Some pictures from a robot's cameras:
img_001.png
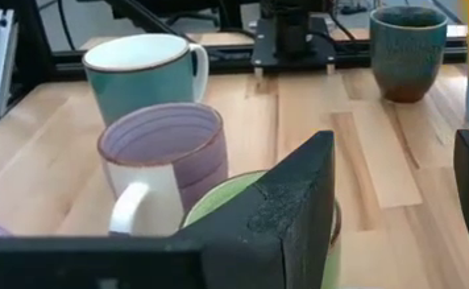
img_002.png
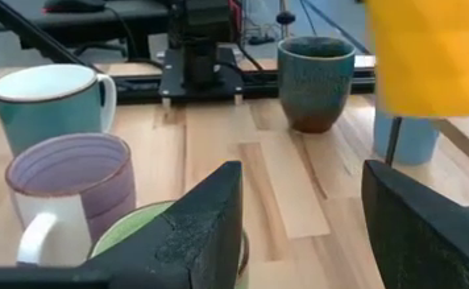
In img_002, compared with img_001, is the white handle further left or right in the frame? Left
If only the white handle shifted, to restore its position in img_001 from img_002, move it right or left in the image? Right
